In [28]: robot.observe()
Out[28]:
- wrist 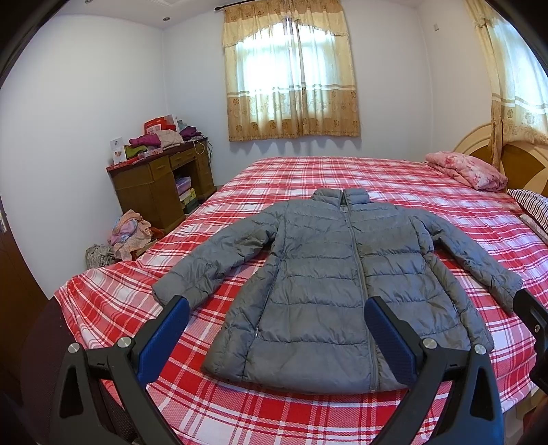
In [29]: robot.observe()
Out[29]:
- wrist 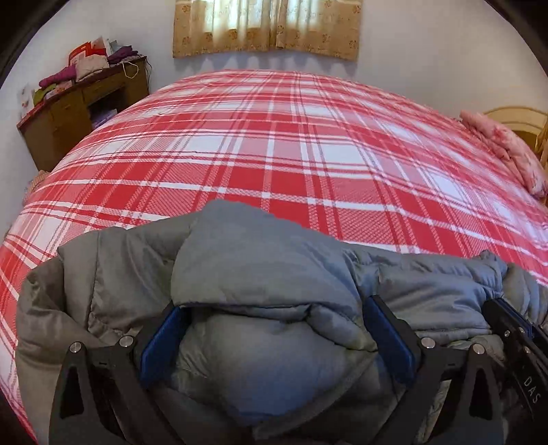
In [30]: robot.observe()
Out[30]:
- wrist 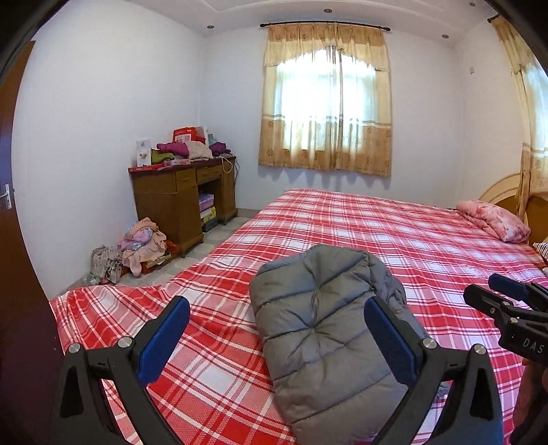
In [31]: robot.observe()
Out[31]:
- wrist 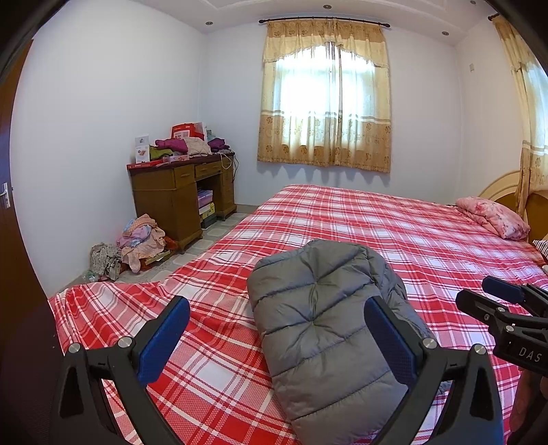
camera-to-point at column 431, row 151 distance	184 centimetres
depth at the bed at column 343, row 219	90 centimetres
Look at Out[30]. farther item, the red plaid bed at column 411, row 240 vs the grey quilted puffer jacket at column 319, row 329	the red plaid bed
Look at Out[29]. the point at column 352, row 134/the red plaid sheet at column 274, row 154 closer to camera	the red plaid sheet at column 274, row 154
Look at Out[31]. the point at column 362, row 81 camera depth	175 centimetres
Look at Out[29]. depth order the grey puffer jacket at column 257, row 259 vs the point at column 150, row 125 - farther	the point at column 150, row 125
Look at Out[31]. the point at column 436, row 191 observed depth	199 centimetres
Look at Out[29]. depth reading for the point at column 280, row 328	7 centimetres
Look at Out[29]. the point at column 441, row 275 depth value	10 centimetres
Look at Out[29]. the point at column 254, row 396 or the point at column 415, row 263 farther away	the point at column 415, row 263
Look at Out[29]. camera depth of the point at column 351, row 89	56 centimetres
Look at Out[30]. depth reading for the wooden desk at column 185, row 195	170 centimetres
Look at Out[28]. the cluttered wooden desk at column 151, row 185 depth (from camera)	157 centimetres
